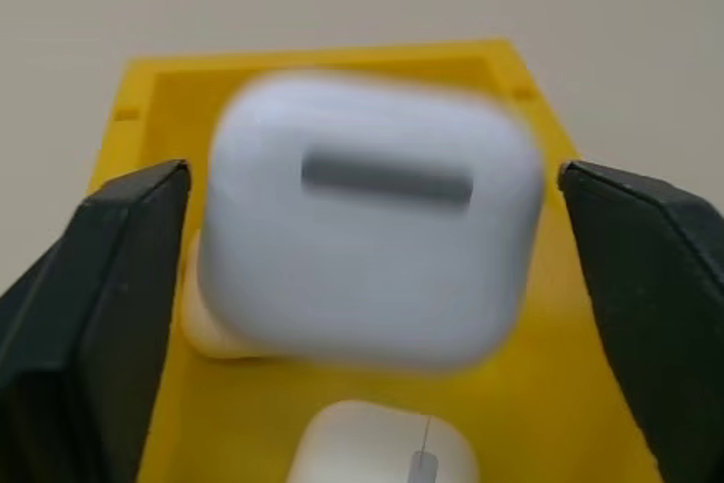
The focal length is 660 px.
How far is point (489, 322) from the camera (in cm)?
9.4
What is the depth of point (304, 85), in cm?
9.4
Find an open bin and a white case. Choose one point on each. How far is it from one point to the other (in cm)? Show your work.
Open bin: at (151, 92), depth ≈ 20.5 cm
White case: at (362, 236), depth ≈ 9.2 cm
Difference in the image plane ≈ 6.6 cm
Depth difference = 20.5 - 9.2 = 11.3 cm
Distance = √(difference in the image plane² + depth difference²) = √(6.6² + 11.3²) = 13.1 cm
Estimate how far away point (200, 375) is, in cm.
19.3
